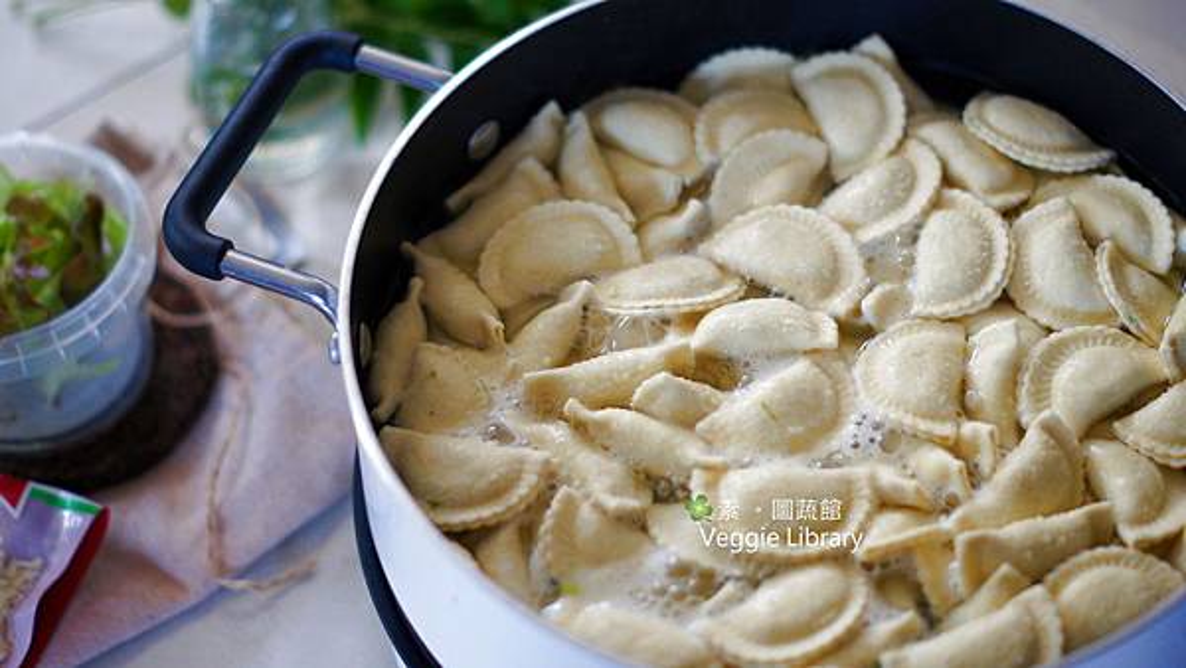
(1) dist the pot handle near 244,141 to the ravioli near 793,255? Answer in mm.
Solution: 181 mm.
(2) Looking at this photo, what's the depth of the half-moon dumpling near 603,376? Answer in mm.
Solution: 613 mm.
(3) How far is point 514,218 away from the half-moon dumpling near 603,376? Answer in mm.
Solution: 78 mm.
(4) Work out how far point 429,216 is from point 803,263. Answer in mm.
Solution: 135 mm.
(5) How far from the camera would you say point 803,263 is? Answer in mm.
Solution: 636 mm.
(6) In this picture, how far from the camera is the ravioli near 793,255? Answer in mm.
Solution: 639 mm.
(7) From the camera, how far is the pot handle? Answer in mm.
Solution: 619 mm.
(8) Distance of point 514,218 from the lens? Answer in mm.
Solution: 663 mm.
